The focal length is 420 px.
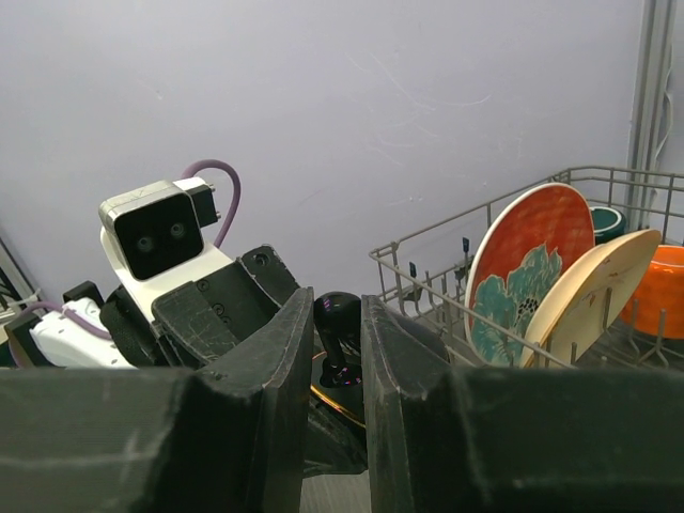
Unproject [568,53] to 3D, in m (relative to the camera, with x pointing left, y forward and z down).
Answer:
(-0.347, 0.640, -0.312)

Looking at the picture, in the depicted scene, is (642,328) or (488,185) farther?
(488,185)

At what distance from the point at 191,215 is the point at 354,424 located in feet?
0.46

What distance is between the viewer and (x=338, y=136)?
60.7 cm

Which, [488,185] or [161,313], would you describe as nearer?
[161,313]

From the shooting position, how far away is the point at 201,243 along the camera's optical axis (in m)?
0.23

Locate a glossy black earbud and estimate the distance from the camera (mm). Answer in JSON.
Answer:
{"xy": [340, 319], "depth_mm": 143}

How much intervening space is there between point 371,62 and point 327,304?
1.707ft

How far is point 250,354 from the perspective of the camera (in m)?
0.09

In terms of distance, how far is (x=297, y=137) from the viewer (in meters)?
0.59

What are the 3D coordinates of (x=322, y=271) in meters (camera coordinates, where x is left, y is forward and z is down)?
(0.035, 0.688, 0.026)

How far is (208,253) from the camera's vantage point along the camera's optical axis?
0.24m

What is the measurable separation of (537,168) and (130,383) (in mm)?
773

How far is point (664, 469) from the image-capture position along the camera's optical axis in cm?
3.0

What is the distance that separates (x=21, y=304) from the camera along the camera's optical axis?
561mm

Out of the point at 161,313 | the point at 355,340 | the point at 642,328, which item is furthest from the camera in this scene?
the point at 642,328

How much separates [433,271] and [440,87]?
302 millimetres

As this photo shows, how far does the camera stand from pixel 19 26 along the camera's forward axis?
1.534 feet
